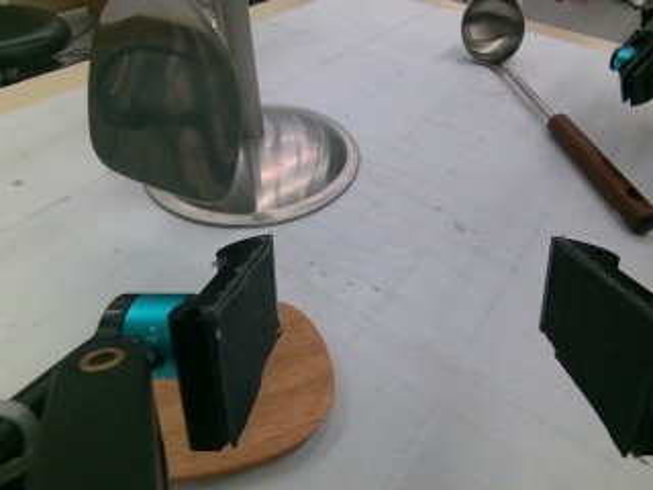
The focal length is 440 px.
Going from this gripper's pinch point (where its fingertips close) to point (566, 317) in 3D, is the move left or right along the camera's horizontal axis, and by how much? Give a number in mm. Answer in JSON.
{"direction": "right", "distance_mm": 32}

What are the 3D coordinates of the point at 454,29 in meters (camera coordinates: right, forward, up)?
(0.151, 0.509, 0.254)

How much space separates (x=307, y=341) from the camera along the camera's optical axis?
0.668 feet

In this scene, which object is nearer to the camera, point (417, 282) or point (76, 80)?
point (417, 282)

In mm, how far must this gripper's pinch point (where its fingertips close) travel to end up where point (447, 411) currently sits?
104

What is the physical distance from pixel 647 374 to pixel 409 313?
0.159 metres

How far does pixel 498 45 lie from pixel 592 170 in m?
0.202

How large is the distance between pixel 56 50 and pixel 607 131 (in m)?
1.106

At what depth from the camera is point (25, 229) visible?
271mm

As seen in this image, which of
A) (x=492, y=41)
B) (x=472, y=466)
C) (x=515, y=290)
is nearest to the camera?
(x=472, y=466)

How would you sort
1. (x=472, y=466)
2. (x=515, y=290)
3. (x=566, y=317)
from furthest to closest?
(x=515, y=290) > (x=472, y=466) > (x=566, y=317)

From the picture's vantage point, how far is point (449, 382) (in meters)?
0.196

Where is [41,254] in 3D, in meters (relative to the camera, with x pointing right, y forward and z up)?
(-0.155, 0.256, -0.005)

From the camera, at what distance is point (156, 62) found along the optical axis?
20.3cm

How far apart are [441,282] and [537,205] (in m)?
0.102

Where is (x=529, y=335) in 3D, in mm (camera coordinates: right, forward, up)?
(102, 213, -46)

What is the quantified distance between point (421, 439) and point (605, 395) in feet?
0.376

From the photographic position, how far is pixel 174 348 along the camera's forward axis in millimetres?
72

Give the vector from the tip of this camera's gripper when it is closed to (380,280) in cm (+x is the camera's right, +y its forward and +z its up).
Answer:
(0.9, 12.7, -1.2)

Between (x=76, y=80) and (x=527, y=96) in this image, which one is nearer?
(x=527, y=96)

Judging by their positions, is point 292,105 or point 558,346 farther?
point 292,105

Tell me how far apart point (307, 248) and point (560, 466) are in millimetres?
162

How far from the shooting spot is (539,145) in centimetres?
33.5

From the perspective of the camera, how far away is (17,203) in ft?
0.943

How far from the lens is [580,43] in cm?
52.2

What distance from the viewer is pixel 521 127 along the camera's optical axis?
0.355 metres

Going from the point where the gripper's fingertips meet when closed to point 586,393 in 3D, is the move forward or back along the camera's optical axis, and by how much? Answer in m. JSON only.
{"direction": "back", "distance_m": 0.028}
